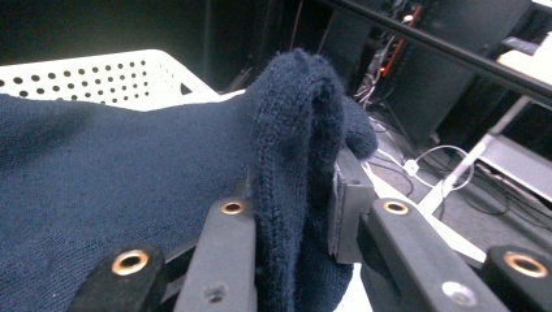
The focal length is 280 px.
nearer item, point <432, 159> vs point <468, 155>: point <468, 155>
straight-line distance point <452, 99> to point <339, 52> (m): 0.6
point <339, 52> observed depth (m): 1.3
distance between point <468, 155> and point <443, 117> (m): 0.2
